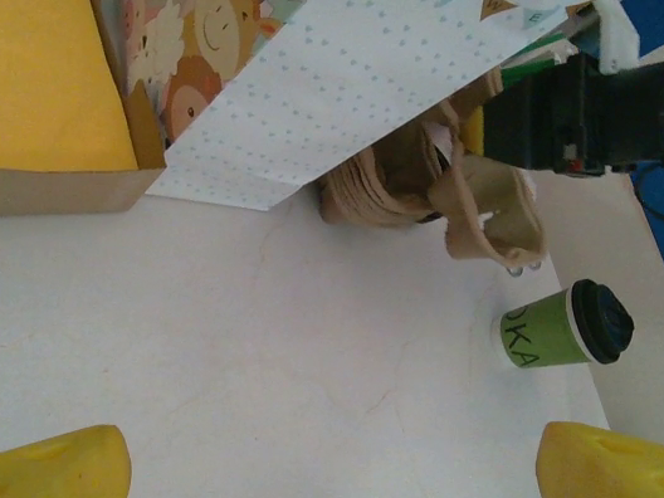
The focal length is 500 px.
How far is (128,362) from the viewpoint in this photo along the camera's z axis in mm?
283

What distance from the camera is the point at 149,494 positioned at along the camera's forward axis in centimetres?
26.4

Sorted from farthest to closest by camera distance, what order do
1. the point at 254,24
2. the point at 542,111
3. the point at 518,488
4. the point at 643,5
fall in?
the point at 643,5 → the point at 518,488 → the point at 542,111 → the point at 254,24

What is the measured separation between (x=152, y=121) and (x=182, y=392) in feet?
0.535

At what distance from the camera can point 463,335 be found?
0.526m

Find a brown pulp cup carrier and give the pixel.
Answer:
(487, 210)

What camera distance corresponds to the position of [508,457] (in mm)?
505

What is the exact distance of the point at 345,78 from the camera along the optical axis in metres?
0.255

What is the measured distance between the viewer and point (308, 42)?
22.7cm

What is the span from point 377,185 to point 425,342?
17.9 centimetres

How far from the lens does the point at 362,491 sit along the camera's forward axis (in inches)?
14.30

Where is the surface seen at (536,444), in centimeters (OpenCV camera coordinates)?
(23.1, 22.1, 55.1)

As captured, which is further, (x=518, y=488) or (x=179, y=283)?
(x=518, y=488)

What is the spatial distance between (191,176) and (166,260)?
2.26 inches

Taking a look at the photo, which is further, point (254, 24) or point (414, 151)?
point (414, 151)

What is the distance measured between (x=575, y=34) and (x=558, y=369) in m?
0.466

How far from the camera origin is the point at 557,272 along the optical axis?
0.823 meters

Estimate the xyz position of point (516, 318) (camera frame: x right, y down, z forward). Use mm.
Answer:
(205, 78, 552)

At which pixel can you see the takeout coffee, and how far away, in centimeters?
(567, 326), 48.9 centimeters
